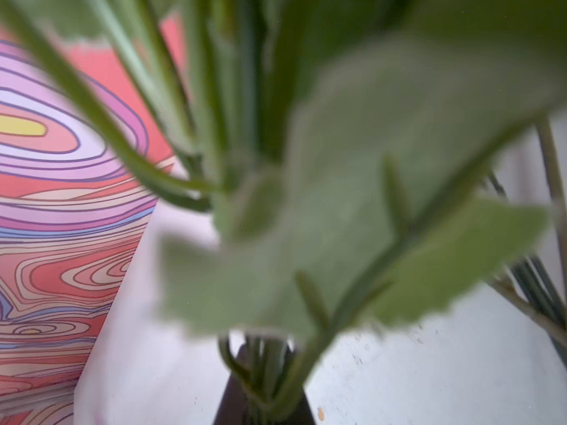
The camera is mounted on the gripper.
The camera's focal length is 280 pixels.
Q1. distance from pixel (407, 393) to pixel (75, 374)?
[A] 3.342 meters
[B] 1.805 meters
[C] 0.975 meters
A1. [C]

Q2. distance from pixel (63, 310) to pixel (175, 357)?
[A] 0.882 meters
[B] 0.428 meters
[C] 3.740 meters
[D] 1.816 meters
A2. [B]

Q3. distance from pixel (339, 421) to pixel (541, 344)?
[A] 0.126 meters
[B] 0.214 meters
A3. [A]

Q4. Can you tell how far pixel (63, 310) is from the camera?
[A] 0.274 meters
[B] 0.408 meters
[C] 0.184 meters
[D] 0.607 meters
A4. [D]

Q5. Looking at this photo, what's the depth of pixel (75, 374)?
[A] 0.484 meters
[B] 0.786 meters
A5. [B]

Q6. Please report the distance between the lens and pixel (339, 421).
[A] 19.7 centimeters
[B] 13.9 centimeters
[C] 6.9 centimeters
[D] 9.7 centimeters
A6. [A]

